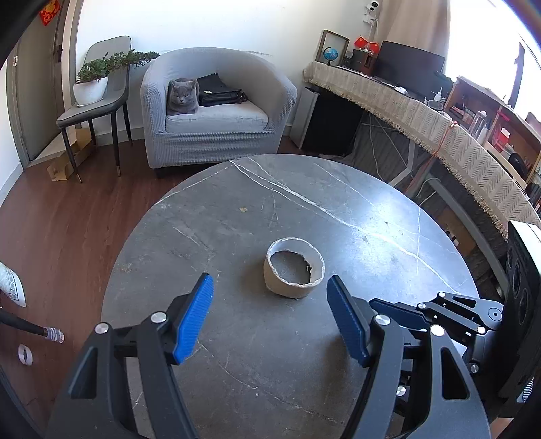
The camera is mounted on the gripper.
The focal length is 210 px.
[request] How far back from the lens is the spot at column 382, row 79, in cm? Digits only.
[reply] 111.6
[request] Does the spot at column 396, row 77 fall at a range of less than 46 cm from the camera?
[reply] Nope.
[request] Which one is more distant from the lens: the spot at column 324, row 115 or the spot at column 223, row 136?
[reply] spot at column 324, row 115
